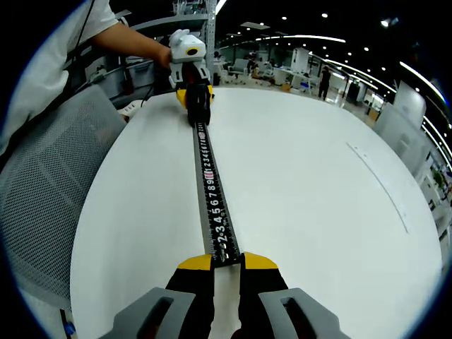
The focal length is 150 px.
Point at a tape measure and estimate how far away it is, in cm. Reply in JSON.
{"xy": [215, 218], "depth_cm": 13.7}
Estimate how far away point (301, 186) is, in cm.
18.9
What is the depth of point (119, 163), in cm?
20.2
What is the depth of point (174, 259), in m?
0.119
